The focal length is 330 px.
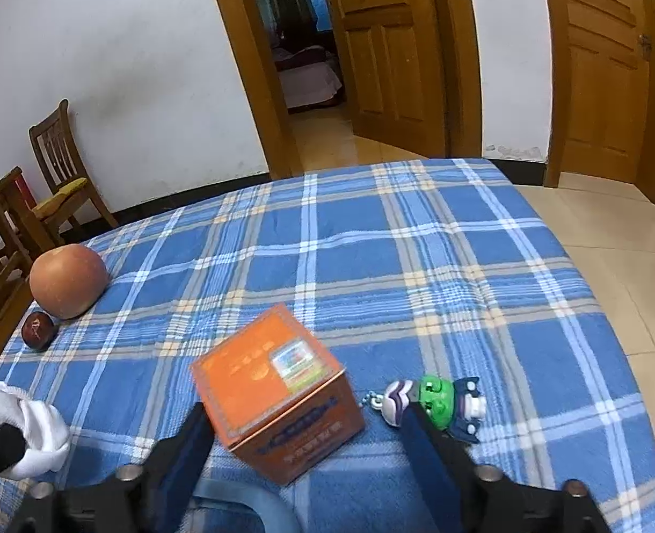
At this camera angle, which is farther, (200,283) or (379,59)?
(379,59)

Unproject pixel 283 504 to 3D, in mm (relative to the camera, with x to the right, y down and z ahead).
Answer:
(-16, 89, 100)

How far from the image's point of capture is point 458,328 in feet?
0.530

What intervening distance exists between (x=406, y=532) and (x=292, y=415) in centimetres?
6.8

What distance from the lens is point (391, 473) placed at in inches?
4.42

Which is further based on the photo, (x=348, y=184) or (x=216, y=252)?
(x=348, y=184)

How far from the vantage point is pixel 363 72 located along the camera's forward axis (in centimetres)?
176.1

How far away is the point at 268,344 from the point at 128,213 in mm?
1989

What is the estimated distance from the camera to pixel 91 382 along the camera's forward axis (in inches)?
6.90

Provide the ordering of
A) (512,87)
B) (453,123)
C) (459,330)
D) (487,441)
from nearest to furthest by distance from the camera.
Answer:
(487,441), (459,330), (512,87), (453,123)

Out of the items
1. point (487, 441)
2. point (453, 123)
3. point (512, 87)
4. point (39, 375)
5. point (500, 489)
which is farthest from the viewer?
point (453, 123)

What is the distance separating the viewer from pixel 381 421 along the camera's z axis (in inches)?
5.16

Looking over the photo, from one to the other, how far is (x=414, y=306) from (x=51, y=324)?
30.3cm

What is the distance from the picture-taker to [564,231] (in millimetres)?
1089

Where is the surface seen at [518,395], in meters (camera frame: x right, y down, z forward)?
(0.090, 0.055, 0.126)

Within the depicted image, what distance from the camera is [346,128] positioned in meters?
2.344

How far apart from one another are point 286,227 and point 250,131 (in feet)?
4.317

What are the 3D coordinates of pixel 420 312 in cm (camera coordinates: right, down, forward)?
(5.1, 2.4, 17.5)

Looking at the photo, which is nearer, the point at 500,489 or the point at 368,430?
the point at 500,489

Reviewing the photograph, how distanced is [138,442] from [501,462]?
18.0 centimetres

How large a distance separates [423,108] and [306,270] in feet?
5.431

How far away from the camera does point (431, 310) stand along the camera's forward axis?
6.85 inches

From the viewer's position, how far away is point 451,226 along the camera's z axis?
0.228 metres
